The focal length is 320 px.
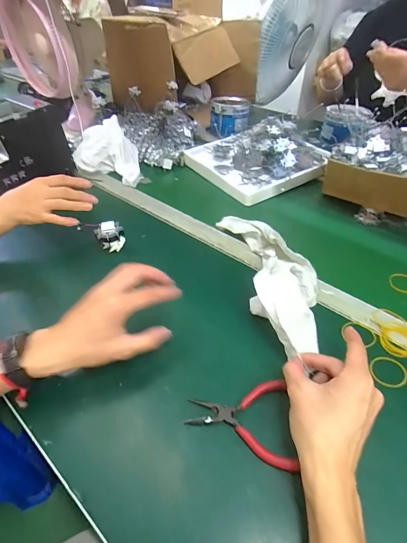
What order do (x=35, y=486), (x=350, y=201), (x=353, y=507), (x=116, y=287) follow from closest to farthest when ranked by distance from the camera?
(x=353, y=507) → (x=116, y=287) → (x=350, y=201) → (x=35, y=486)

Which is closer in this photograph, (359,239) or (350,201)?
(359,239)

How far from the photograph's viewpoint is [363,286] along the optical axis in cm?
51.6

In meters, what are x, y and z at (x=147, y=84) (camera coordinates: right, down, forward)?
(-0.194, -0.640, 1.104)

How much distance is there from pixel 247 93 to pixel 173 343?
1.00 metres

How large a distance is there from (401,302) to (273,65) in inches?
44.27

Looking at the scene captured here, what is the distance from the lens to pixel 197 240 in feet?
1.81

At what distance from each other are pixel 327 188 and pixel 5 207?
23.41 inches

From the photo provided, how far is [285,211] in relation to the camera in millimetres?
633

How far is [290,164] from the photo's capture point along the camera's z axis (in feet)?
2.26

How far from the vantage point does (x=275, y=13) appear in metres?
1.06

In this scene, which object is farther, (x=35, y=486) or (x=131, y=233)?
(x=35, y=486)

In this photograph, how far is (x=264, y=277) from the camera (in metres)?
0.40

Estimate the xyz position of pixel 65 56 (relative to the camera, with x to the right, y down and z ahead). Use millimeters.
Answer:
(-295, -459, 689)

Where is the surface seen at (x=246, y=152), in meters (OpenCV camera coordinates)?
(0.095, -0.265, 0.714)

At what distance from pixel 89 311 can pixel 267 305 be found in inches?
7.70

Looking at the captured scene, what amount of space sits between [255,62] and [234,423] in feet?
3.50

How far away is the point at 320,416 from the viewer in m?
0.28

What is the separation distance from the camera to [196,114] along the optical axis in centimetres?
101.5

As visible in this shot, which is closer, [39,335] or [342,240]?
[39,335]

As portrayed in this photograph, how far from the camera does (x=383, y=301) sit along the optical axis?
48.5cm

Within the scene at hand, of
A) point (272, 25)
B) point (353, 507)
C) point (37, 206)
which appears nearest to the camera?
point (353, 507)

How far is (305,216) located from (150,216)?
300 millimetres
